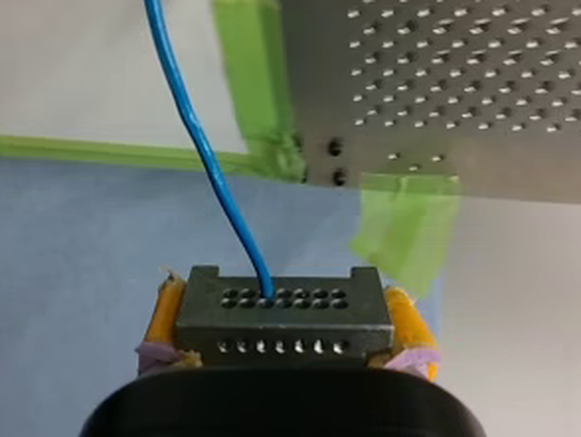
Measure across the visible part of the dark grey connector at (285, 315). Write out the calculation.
Actual span ≈ 4.1 cm
Edges: (176, 315), (390, 315)
Span in pixels = 390 - 176 = 214 px
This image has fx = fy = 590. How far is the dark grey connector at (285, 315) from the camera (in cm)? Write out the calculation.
Distance = focal length × actual span / span in pixels = 590 × 4.1 / 214 = 11.3 cm
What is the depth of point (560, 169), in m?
0.40
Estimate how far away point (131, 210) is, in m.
0.62
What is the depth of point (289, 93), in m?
0.41
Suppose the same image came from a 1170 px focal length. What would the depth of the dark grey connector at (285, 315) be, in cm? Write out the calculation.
Distance = focal length × actual span / span in pixels = 1170 × 4.1 / 214 = 22.4 cm
